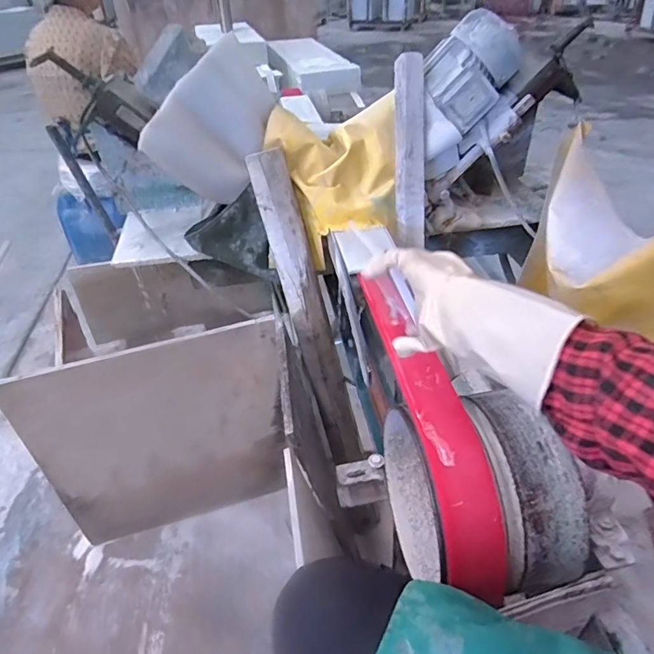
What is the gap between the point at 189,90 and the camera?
873mm

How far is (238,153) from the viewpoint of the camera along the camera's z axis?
0.957 m

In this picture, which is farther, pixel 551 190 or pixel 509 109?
pixel 551 190

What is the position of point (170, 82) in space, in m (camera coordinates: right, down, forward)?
(-0.286, -0.445, 0.881)

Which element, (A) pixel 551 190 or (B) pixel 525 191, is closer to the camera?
(A) pixel 551 190

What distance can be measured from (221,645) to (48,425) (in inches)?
24.29

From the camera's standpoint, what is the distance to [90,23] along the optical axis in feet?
5.354

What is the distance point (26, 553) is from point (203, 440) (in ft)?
1.892

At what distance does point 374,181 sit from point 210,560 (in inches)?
38.72

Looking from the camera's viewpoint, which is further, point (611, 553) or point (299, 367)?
point (299, 367)

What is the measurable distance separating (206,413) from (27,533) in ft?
2.148

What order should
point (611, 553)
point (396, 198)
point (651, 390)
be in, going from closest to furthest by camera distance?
point (651, 390) → point (611, 553) → point (396, 198)

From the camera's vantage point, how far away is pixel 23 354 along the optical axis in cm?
180.6

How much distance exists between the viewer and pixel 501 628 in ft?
1.318

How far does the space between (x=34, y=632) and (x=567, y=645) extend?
120.5 centimetres

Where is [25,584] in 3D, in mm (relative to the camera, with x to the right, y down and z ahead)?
(-747, 638, 1197)

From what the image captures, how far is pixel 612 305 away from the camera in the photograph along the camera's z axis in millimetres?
862

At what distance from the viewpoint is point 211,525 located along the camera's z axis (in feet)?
4.289

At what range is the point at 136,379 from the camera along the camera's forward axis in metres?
1.014

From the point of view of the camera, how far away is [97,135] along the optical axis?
3.561 ft

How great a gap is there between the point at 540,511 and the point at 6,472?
151.2 cm

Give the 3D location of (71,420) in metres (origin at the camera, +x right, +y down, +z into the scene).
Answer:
(-0.537, 0.197, 1.016)

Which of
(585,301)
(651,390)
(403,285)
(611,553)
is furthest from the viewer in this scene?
(585,301)
